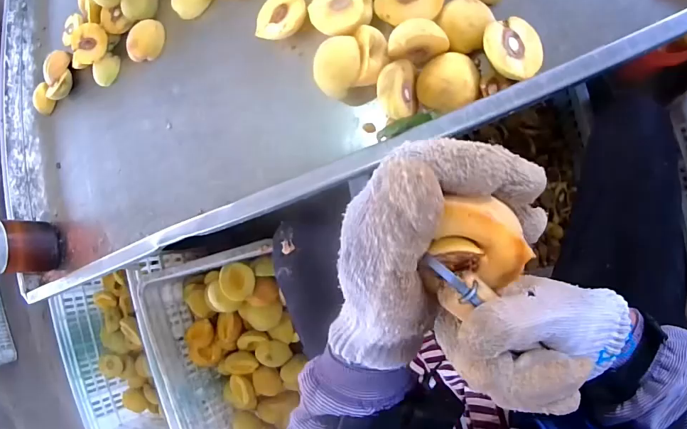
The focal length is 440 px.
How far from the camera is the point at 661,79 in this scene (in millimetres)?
606

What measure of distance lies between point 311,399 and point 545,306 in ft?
0.53

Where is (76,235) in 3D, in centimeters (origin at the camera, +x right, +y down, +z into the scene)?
(-47.2, 5.4, 67.5)

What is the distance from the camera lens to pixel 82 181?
0.66 meters

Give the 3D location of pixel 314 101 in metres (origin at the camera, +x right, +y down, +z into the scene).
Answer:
(-0.035, -0.138, 0.524)

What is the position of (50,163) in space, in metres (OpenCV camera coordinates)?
(-0.566, -0.076, 0.705)

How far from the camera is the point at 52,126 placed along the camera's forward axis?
0.70 metres

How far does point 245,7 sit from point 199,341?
2.041ft

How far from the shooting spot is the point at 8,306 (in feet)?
4.80

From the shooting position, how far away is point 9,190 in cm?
69.1

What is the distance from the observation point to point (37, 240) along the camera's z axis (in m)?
0.66

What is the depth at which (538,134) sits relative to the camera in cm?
67.4

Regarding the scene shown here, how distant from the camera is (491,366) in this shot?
0.20 metres

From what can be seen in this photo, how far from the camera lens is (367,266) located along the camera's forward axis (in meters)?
0.21

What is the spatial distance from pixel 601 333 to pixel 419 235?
0.13 m
